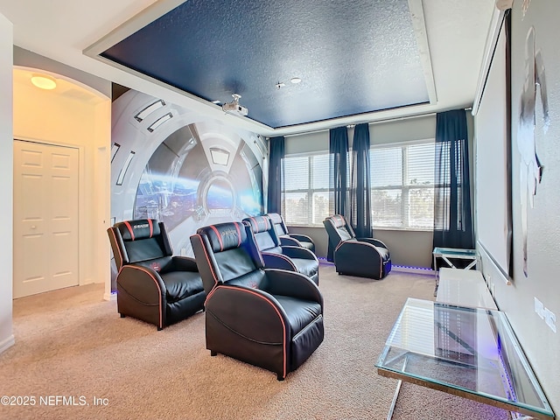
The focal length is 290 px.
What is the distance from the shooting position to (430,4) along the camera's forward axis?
2219 millimetres

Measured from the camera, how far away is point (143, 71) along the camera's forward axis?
3342 mm

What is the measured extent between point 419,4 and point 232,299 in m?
2.66

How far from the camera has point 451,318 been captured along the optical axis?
6.57 ft

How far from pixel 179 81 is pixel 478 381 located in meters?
4.01

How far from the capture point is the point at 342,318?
306 cm

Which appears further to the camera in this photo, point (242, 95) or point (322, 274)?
point (322, 274)

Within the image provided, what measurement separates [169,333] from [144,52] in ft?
9.23

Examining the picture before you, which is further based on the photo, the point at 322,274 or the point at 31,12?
the point at 322,274

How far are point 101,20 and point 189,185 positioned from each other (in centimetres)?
258

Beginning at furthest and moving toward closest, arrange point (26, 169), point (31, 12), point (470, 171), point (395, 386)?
point (470, 171)
point (26, 169)
point (31, 12)
point (395, 386)

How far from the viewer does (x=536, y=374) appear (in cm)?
126

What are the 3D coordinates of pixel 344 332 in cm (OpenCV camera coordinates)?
(61, 117, 273)

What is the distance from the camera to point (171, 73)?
3.40 m

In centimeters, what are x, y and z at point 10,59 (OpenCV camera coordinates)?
(-230, -129, 243)

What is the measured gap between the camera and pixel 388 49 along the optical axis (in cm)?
288

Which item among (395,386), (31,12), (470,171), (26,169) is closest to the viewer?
(395,386)

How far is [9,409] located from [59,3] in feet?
9.29

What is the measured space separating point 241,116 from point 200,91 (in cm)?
117

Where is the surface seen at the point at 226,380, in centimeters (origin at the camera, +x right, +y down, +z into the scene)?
(-38, 119, 200)

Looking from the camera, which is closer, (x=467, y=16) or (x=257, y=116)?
(x=467, y=16)

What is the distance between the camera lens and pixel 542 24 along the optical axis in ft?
3.93

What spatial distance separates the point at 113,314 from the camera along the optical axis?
3184mm
